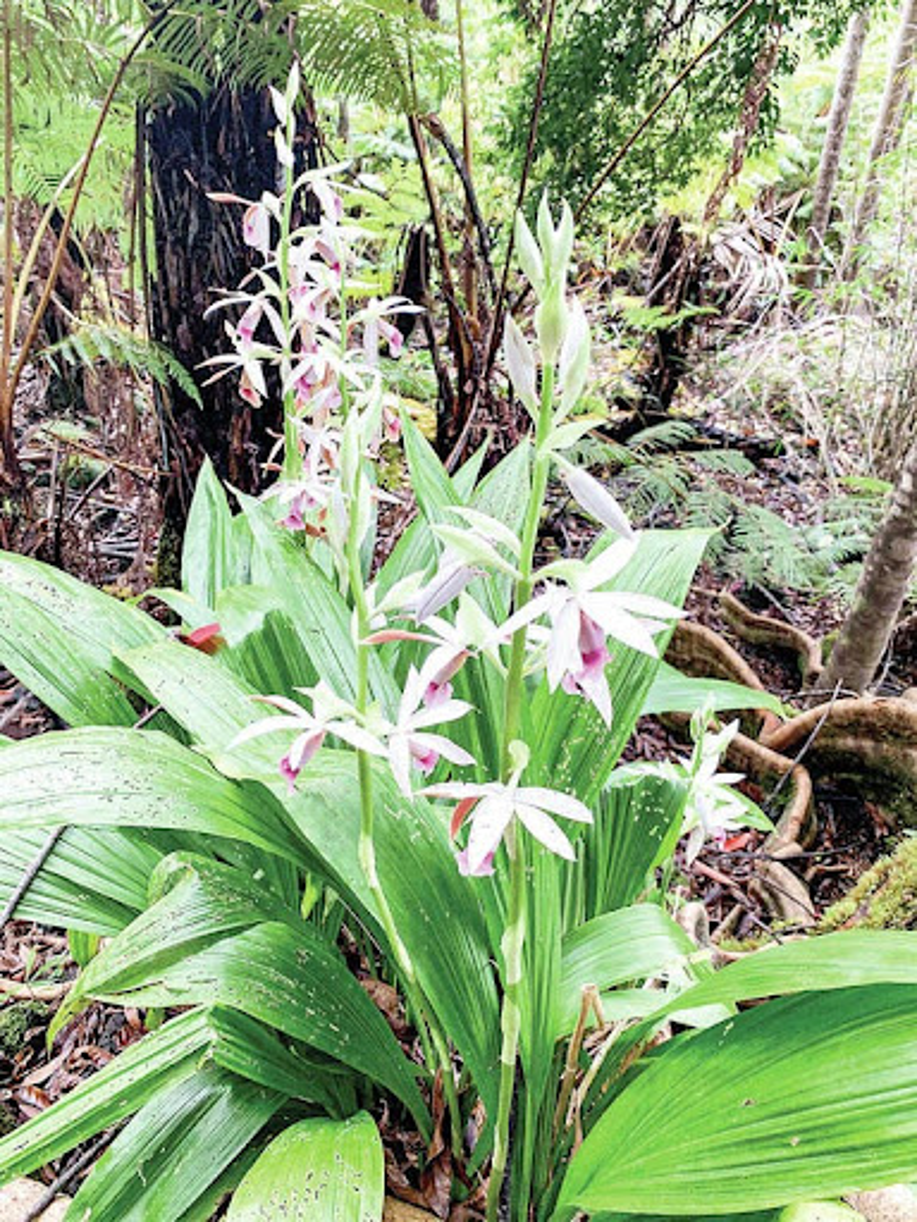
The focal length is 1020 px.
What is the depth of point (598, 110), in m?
1.764
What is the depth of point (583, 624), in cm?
58.8
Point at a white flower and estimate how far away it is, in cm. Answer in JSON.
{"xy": [593, 624], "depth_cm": 58.8}
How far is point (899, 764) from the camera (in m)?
1.434
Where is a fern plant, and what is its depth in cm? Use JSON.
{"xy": [734, 514], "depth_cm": 202.2}
